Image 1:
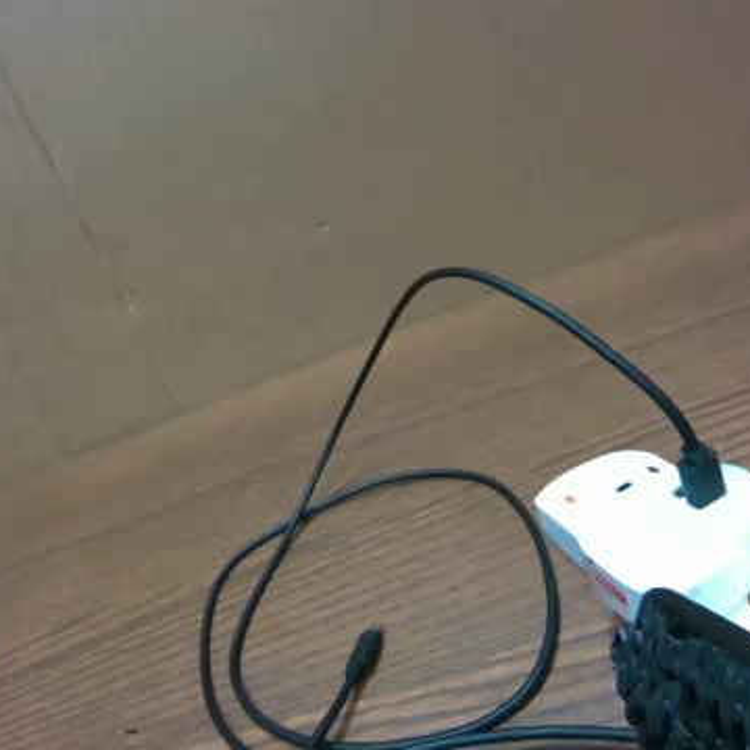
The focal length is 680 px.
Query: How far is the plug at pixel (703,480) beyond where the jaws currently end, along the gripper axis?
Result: 13.3 centimetres.
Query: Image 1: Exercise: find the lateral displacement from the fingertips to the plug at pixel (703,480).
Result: 14.2 centimetres to the right.
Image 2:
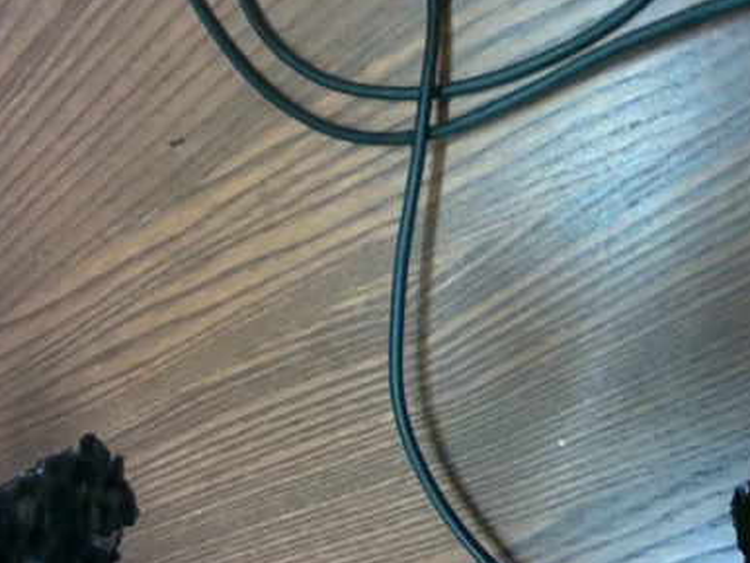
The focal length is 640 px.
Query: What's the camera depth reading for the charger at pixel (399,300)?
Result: 21.4 centimetres.
